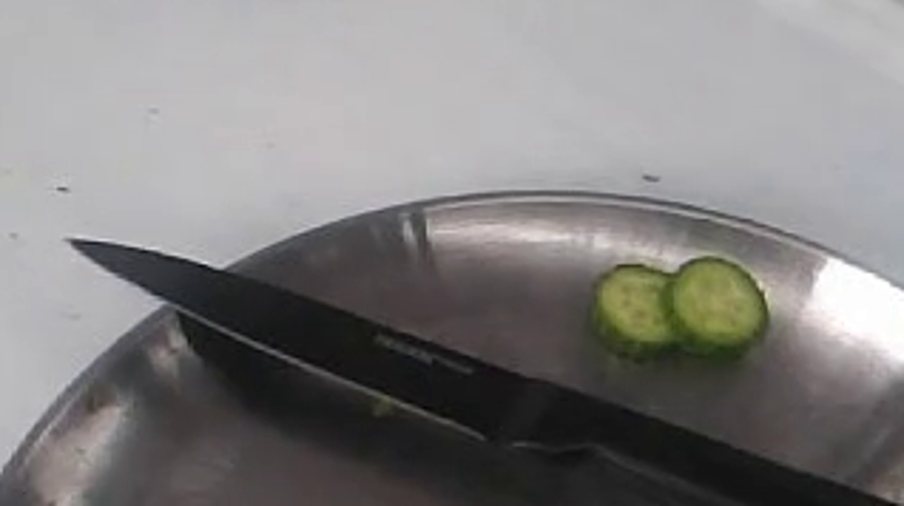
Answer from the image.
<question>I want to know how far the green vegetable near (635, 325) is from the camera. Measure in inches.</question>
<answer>Measured from the camera, the green vegetable near (635, 325) is 13.7 in away.</answer>
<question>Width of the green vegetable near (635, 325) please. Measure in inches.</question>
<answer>From the image, the width of the green vegetable near (635, 325) is estimated at 0.7 in.</answer>
